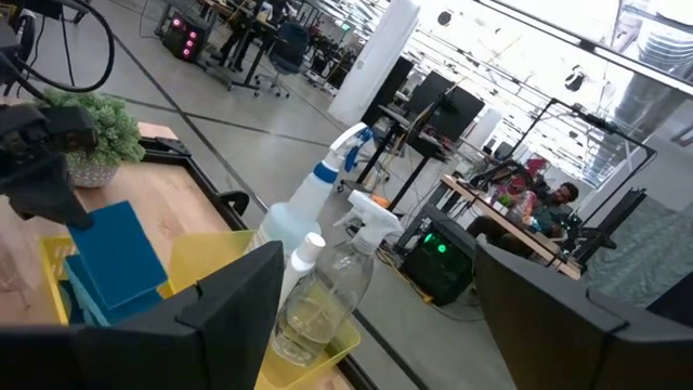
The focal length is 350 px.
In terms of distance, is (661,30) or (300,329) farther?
(661,30)

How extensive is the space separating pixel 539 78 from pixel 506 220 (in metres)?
2.753

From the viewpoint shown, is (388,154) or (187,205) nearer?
(187,205)

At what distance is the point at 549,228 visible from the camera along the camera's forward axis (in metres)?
2.947

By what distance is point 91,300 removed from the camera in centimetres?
36.0

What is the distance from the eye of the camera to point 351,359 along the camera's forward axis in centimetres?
54.3

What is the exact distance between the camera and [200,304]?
66 mm

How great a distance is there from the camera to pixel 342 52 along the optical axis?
17.727 ft

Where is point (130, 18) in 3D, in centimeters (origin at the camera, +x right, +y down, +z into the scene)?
(-310.7, -257.3, 504.3)

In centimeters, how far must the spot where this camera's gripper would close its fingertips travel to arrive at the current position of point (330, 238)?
268.7

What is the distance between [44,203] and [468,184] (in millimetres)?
3020

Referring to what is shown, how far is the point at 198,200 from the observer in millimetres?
709

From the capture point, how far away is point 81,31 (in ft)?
12.123

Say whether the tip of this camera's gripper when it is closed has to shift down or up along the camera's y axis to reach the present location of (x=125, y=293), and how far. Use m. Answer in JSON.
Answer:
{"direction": "down", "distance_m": 0.083}

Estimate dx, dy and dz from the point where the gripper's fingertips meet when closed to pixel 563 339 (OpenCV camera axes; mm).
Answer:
(32, 9, -41)

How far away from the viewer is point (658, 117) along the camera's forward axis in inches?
162.95

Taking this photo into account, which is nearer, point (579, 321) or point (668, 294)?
point (579, 321)

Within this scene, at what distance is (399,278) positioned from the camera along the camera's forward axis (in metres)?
2.964

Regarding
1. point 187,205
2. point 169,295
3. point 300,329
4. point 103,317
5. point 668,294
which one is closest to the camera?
point 103,317

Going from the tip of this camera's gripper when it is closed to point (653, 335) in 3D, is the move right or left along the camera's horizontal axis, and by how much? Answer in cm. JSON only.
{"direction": "right", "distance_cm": 3.8}

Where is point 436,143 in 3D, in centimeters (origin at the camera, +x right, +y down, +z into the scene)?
(82.7, -48.2, 317.9)

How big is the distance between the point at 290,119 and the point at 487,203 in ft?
10.561

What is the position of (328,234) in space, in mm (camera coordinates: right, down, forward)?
(-134, 301, 2825)

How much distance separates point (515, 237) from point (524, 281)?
10.647ft

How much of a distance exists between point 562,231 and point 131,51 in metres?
4.917

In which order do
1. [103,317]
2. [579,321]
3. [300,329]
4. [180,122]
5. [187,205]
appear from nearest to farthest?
[579,321] → [103,317] → [300,329] → [187,205] → [180,122]

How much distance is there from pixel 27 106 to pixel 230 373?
0.377 metres
